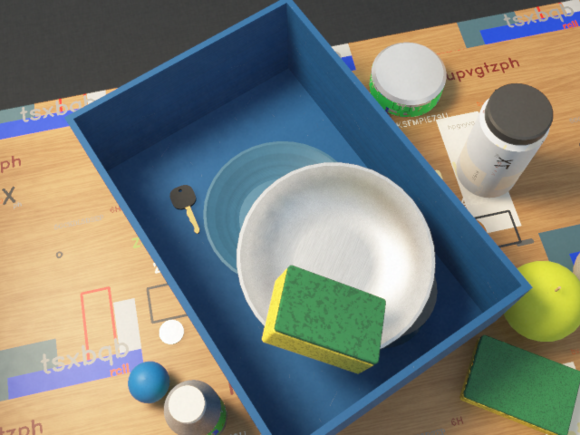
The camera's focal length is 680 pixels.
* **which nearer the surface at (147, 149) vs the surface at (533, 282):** The surface at (533, 282)
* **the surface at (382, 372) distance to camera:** 68 centimetres
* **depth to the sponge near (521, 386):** 65 centimetres
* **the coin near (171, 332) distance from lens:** 70 centimetres
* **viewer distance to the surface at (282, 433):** 66 centimetres
